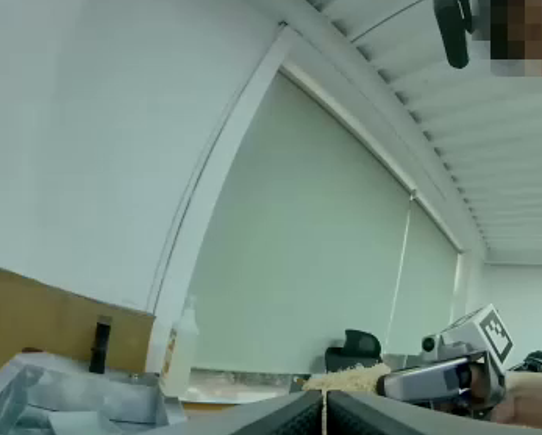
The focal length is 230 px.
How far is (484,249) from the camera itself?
3424mm

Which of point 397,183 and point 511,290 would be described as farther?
point 511,290

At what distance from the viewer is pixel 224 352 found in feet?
3.48

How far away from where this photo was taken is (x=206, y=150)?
3.475 ft

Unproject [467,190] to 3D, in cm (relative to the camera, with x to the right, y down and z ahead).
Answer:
(263.3, -52.1, 258.9)

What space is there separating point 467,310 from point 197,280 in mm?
3954

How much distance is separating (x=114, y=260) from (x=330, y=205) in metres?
1.37

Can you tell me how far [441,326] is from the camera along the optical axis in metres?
2.42

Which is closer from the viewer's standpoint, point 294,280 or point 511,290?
point 294,280

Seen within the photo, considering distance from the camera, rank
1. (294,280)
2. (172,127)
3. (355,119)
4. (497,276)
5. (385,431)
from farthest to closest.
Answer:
(497,276)
(355,119)
(294,280)
(172,127)
(385,431)

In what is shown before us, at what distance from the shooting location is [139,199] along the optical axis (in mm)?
880

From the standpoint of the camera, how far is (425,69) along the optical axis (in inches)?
63.69

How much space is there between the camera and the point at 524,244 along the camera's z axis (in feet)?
8.96

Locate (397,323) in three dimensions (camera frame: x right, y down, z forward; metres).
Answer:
(1.206, 0.990, 1.880)

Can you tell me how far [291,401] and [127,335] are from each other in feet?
2.83

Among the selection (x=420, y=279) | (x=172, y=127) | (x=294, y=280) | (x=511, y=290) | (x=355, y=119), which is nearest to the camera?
(x=172, y=127)

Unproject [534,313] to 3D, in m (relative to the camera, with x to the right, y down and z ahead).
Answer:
(4.412, 1.373, 2.199)

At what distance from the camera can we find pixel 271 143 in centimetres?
155.1

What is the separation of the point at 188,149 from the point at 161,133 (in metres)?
0.13

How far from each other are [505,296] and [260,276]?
456.8 centimetres

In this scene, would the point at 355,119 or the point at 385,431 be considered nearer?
the point at 385,431

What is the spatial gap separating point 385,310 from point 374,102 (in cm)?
184.2

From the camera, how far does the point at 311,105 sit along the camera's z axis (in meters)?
1.85
